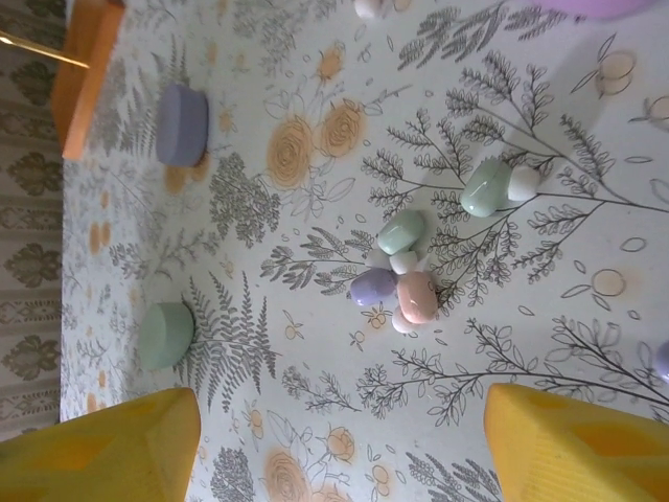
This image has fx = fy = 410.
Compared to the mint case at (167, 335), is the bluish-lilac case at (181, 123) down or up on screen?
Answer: up
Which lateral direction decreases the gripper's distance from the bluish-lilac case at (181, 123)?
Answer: left
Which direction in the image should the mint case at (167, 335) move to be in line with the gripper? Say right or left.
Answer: right
